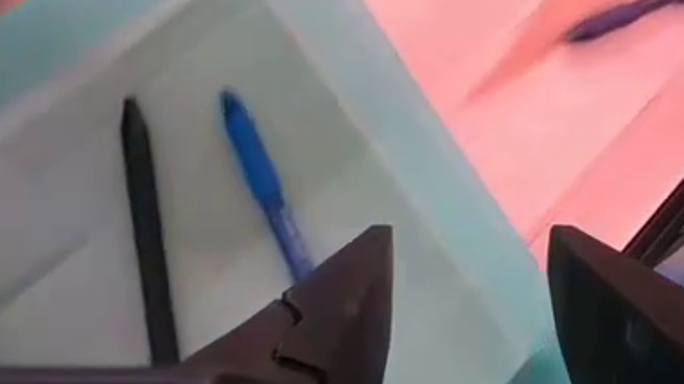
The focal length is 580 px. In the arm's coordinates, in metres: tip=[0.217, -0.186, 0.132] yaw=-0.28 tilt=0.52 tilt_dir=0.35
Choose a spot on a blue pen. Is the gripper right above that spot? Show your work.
Blue pen: at (264, 187)
Where the gripper would land: (303, 184)
Offset right in the image ≈ -0.016 m
Offset up in the image ≈ -0.001 m
Image right, in the arm's axes = (cos(yaw), sin(yaw)) = (cos(-0.28), sin(-0.28)) = (0.961, -0.276)
Image up, in the arm's axes = (-sin(yaw), cos(yaw)) = (0.276, 0.961)
Move = offset right × image right + offset up × image up = -0.016 × (0.961, -0.276) + (-0.001) × (0.276, 0.961) = (-0.016, 0.003) m
Goal = tip + move = (0.217, -0.186) + (-0.016, 0.003) = (0.201, -0.183) m
Distance to move = √((-0.016)² + 0.003²) = 0.016 m
Lined up (within 0.02 m)? 0.016 < 0.02, so yes
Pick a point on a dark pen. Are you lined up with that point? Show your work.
Dark pen: at (146, 230)
Where the gripper would land: (303, 184)
Offset right in the image ≈ -0.060 m
Offset up in the image ≈ -0.015 m
Image right, in the arm's axes = (cos(yaw), sin(yaw)) = (cos(-0.28), sin(-0.28)) = (0.961, -0.276)
Image up, in the arm's axes = (-sin(yaw), cos(yaw)) = (0.276, 0.961)
Move = offset right × image right + offset up × image up = -0.060 × (0.961, -0.276) + (-0.015) × (0.276, 0.961) = (-0.062, 0.002) m
Goal = tip + move = (0.217, -0.186) + (-0.062, 0.002) = (0.155, -0.184) m
Distance to move = √((-0.062)² + 0.002²) = 0.062 m
Lined up (within 0.02 m)? 0.062 ≥ 0.02, so no
